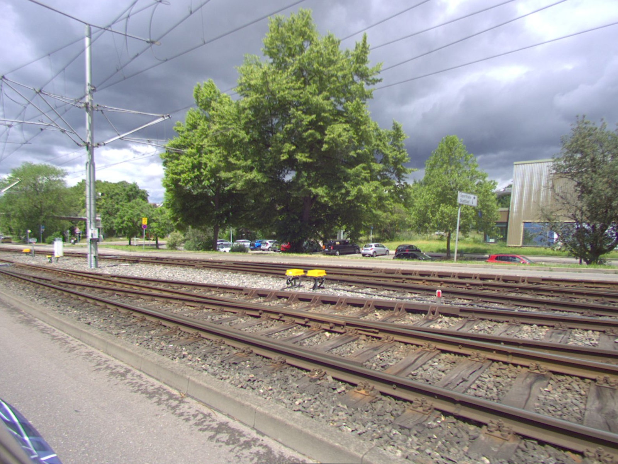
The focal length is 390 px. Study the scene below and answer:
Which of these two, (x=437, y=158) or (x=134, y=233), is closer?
(x=437, y=158)

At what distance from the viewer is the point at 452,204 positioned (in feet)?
119

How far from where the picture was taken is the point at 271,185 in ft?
78.5

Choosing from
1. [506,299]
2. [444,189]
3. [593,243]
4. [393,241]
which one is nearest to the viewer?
[506,299]

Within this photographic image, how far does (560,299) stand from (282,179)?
18.3m

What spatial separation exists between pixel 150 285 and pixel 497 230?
111ft

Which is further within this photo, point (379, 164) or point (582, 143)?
point (379, 164)

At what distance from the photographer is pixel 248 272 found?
13589 mm

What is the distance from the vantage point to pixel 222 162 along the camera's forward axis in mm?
24382

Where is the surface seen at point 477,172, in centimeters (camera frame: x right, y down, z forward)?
(1668, -570, 3756)

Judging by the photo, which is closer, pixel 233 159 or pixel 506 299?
pixel 506 299

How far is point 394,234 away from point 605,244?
39.4m

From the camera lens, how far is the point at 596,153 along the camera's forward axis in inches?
698

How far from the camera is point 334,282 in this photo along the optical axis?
34.4ft

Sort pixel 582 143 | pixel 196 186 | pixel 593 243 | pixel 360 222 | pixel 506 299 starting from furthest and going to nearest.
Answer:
pixel 196 186 > pixel 360 222 > pixel 593 243 > pixel 582 143 > pixel 506 299

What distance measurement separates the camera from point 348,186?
21.9 m

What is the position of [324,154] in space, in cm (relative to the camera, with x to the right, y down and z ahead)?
(105, -498, 2542)

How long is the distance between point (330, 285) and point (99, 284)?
7473 mm

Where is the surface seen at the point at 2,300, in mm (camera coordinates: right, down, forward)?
(-7294, 1590, 9475)

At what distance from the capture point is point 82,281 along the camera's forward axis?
43.8 feet

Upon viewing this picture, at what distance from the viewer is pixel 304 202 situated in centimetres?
2819

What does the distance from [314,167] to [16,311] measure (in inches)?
701

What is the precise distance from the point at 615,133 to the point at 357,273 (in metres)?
15.6
